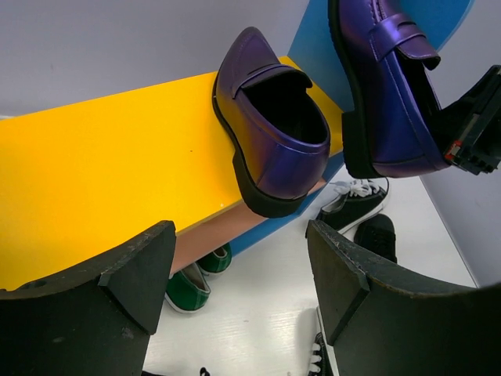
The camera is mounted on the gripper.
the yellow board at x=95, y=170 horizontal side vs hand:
left
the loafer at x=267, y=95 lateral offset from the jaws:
right 0.024 m
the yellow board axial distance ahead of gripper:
0.135 m
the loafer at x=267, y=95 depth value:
0.357 m
